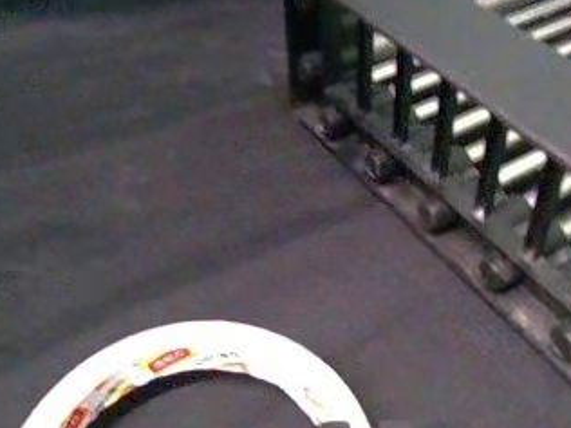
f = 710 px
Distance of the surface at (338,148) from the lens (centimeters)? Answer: 29.0 cm
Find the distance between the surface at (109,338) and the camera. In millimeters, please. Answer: 232 mm
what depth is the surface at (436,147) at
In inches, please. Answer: 9.3 in
